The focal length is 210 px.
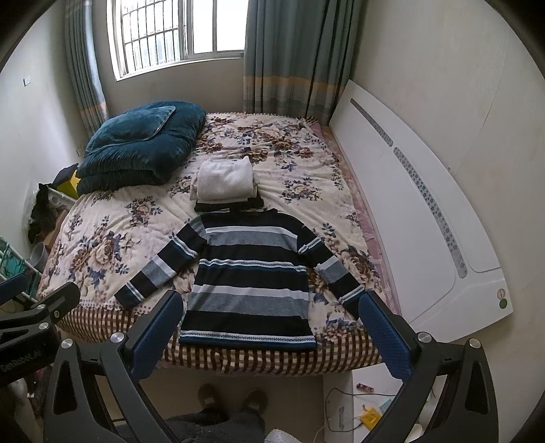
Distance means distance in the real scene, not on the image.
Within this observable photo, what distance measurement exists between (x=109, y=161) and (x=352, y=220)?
1.617 m

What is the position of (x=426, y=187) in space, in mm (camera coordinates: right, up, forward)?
(755, 226, 802)

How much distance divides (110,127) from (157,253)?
3.913ft

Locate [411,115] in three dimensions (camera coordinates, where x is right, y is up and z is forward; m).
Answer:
(0.821, 0.702, 0.877)

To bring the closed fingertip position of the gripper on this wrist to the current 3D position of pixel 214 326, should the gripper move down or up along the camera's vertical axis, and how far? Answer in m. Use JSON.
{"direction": "down", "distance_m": 0.329}

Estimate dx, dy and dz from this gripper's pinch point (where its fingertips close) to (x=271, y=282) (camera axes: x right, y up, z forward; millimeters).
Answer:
(-8, -176, 756)

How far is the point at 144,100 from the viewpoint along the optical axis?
167.1 centimetres

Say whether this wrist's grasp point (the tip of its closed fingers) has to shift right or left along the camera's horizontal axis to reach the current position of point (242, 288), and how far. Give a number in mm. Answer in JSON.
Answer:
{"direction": "left", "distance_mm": 134}

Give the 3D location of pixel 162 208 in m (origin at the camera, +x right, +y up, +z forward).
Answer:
(-0.641, 0.144, 1.071)

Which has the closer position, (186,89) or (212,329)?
(212,329)

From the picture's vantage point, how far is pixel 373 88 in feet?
3.946

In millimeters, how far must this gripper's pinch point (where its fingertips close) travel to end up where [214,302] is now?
757

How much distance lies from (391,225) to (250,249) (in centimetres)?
77.9

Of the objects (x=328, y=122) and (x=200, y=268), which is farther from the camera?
(x=328, y=122)

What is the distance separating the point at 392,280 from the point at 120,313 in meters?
1.356

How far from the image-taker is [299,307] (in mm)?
825

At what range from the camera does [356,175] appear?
1.395 metres

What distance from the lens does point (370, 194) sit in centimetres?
123.1

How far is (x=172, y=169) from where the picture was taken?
3.772ft

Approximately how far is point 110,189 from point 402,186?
6.126 feet

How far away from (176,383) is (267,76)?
8.511 feet

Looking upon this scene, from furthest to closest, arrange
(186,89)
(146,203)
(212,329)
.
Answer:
(186,89)
(146,203)
(212,329)

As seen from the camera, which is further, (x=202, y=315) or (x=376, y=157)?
(x=376, y=157)

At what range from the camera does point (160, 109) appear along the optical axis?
3.989 feet

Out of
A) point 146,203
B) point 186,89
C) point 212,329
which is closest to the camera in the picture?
point 212,329

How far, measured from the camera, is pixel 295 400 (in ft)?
3.224

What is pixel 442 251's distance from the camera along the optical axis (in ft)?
2.231
